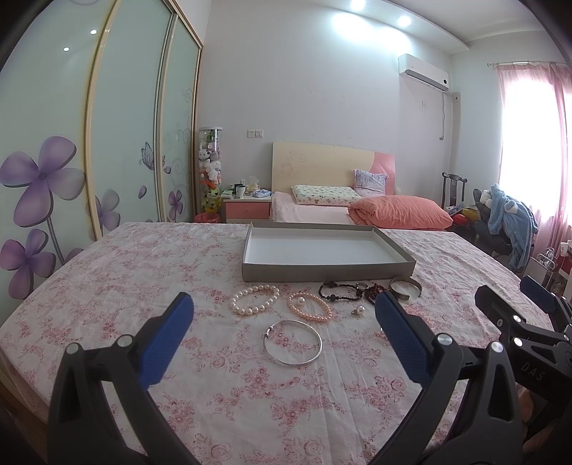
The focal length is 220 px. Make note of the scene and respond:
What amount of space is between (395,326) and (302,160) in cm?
237.4

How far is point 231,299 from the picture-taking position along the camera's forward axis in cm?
30.3

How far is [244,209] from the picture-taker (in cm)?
214.6

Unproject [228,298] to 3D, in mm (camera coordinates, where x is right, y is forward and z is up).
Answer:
(-85, 312, -97)

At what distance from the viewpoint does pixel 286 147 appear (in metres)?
2.248

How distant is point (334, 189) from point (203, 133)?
1.511m

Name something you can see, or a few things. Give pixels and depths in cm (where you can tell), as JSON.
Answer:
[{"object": "pink pearl bracelet", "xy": [309, 307]}, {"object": "shallow grey box", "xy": [324, 272], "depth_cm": 35.8}, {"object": "silver bangle", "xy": [292, 342]}, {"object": "loose pearl charm", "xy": [358, 310], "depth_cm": 28.8}, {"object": "dark bead bracelet", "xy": [338, 290]}, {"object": "floral bedsheet", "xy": [143, 279], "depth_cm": 32.6}]

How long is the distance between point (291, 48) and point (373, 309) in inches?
107.52

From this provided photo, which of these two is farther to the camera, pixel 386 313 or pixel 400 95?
pixel 400 95

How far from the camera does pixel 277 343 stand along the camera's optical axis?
0.780ft

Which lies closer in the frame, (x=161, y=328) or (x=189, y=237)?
(x=161, y=328)

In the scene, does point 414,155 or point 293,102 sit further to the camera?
point 414,155

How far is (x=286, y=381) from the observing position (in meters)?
0.188

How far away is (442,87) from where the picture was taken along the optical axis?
6.556 ft

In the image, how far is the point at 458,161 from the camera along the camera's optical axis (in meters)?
2.345

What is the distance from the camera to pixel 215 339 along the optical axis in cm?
23.3

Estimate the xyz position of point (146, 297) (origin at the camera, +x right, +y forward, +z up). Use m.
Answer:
(-0.217, 0.284, -0.099)

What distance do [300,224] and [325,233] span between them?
0.069 metres
